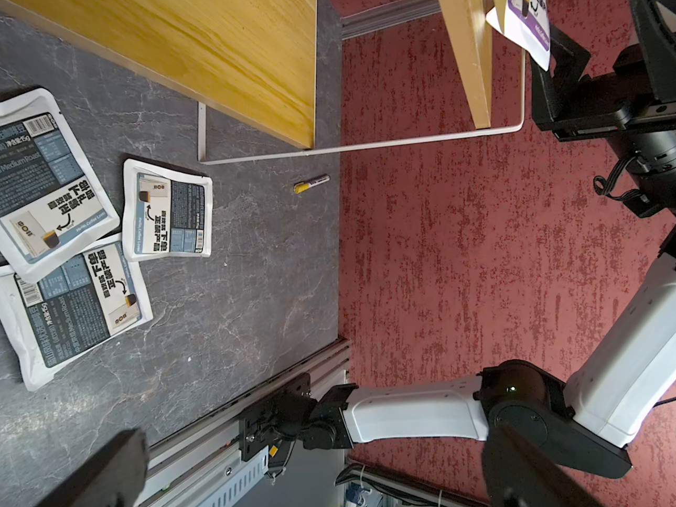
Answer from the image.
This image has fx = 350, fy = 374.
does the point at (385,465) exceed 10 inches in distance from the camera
Yes.

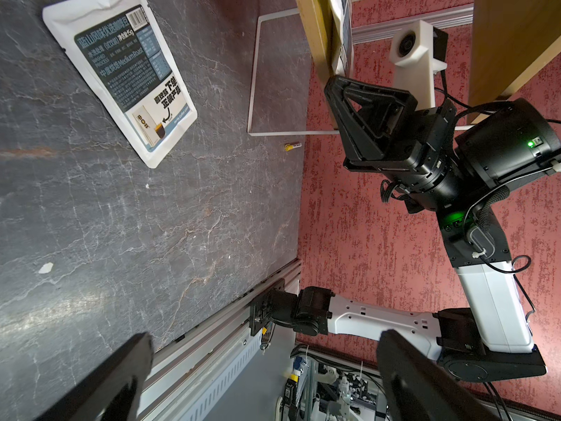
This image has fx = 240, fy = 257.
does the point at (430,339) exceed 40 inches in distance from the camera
No.

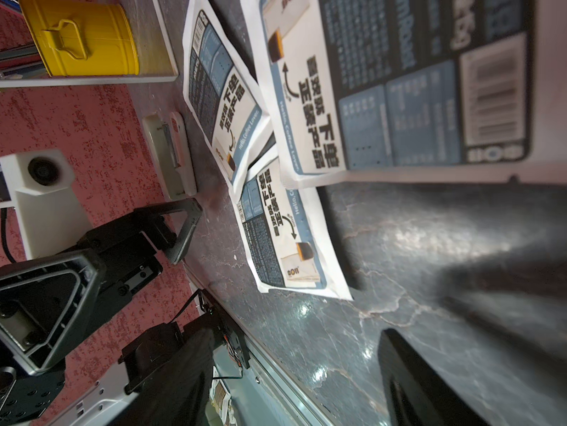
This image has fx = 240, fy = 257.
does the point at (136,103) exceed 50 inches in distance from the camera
No.

